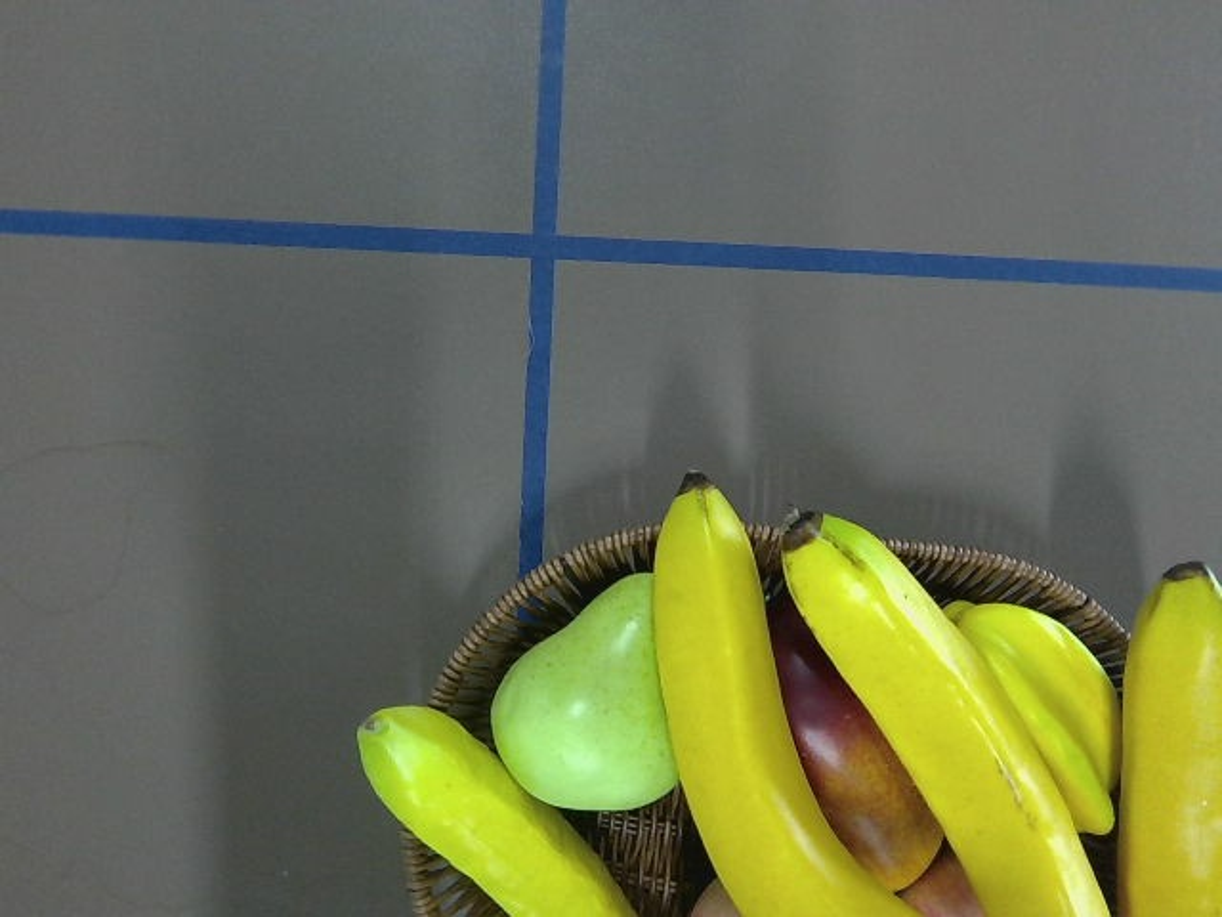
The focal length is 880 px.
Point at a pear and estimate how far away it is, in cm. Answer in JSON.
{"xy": [583, 696], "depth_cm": 31.1}
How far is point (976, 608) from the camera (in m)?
0.342
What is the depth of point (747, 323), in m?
0.383
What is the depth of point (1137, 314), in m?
0.392
